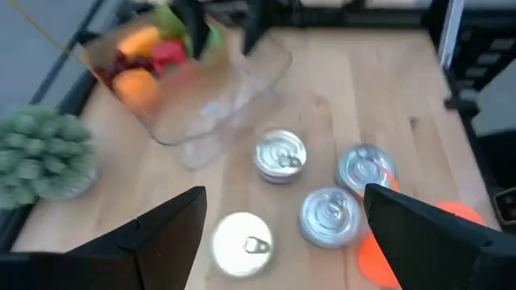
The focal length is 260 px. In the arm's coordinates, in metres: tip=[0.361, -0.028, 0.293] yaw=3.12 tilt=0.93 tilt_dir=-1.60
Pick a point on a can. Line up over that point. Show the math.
Can: pixel (330, 217)
Where the gripper would land: (267, 280)
Offset right in the picture: about 0.088 m
Offset up in the picture: about 0.076 m
Picture right, in the arm's axes = (cos(yaw), sin(yaw)) = (cos(3.12), sin(3.12)) = (-1.000, 0.022)
Picture up, in the arm's axes = (-sin(yaw), cos(yaw)) = (-0.022, -1.000)
Move = offset right * picture right + offset up * picture up = 0.088 * (-1.000, 0.022) + 0.076 * (-0.022, -1.000) = (-0.090, -0.074) m
New position = tip + move = (0.361, -0.028) + (-0.090, -0.074) = (0.271, -0.102) m
Length of the move = sqrt((-0.090)^2 + (-0.074)^2) = 0.117 m
Already lined up (within 0.02 m)? 0.117 >= 0.02, so no
